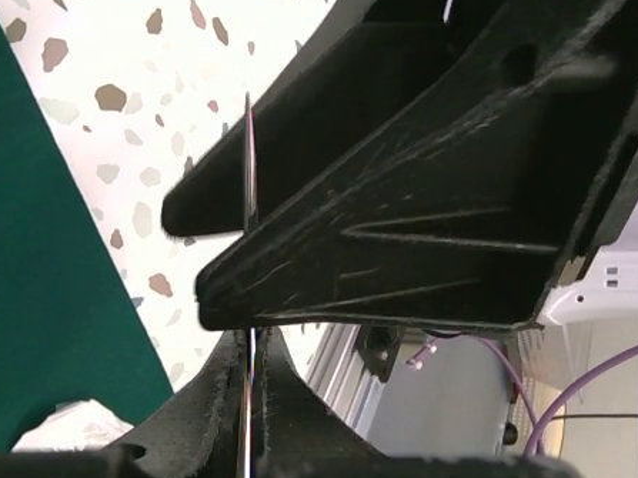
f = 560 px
Query: Tell me if the point at column 137, row 167 is nearer to the camera than 51 cm.
Result: yes
Query: From where this photo was taken, how far away is the point at column 19, row 13? Give it in centimetres.
Result: 25.3
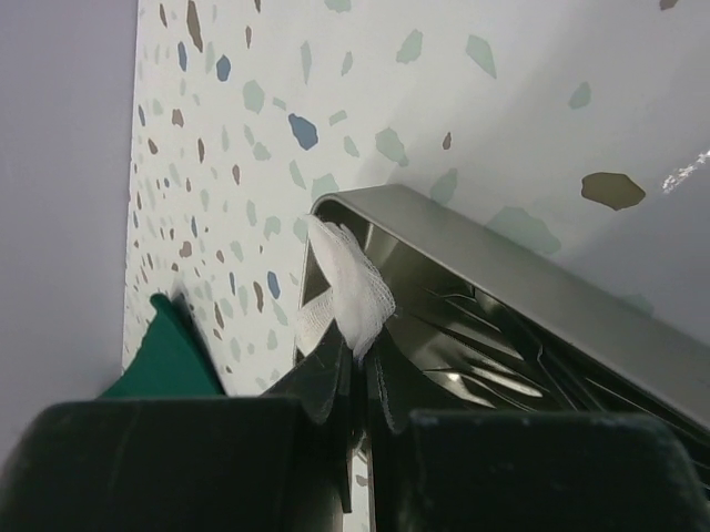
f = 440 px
Query: Tell me if the point at column 28, row 386 is nearer to the camera than 40 cm.
Result: no
Query: From where this photo was taken, how far away is the point at column 221, row 325? Give it in centimetres.
Result: 31.3
